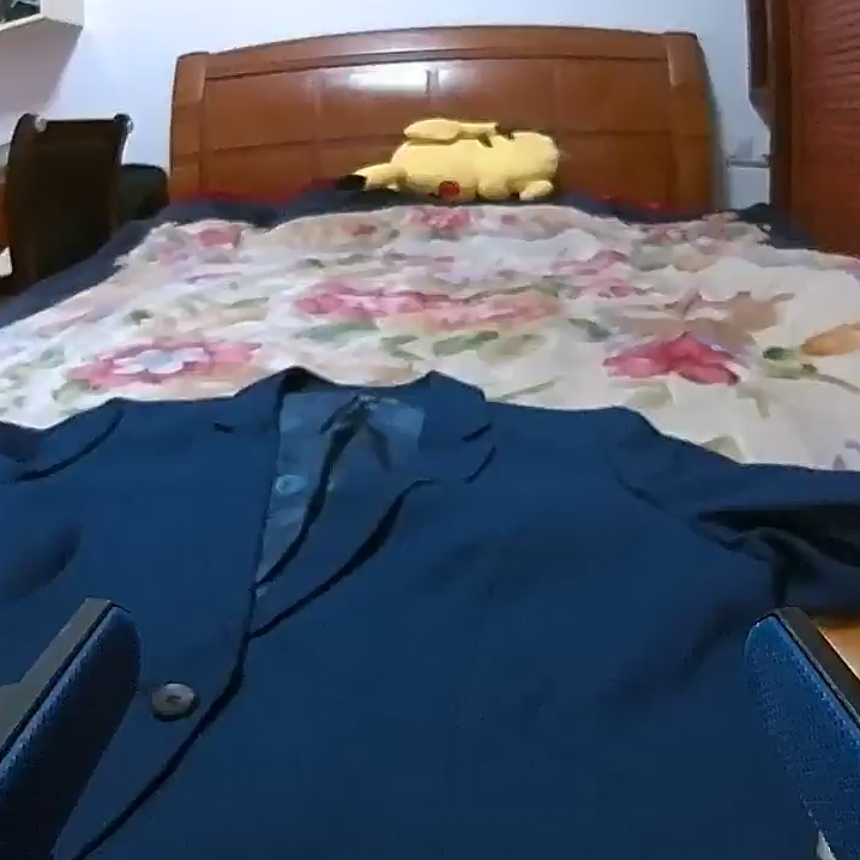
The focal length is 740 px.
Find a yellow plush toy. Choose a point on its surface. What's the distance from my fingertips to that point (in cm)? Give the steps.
Where the fingertips would meet: at (447, 598), depth ≈ 12.9 cm
Yellow plush toy: at (458, 161), depth ≈ 166.8 cm
Ahead = object depth - fingertip depth = 166.8 - 12.9 = 153.9 cm
Right of the fingertips ≈ 3.9 cm
Down from the fingertips ≈ -58.3 cm
Straight-line distance = √(ahead² + right² + down²) = √(153.9² + 3.9² + (-58.3)²) = 164.6 cm
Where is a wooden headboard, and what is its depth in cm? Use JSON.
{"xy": [284, 118], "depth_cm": 188.0}
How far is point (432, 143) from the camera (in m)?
1.71
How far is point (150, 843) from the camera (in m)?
0.18
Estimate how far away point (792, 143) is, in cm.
151.1
